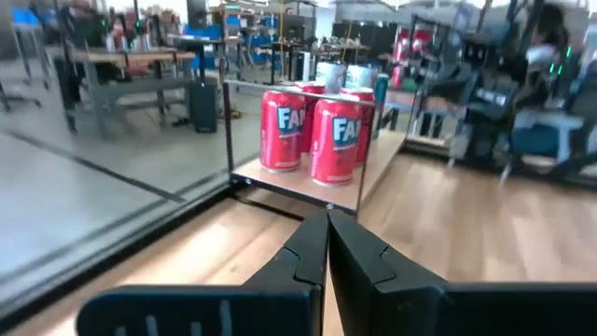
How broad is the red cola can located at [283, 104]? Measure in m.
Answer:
about 0.061 m
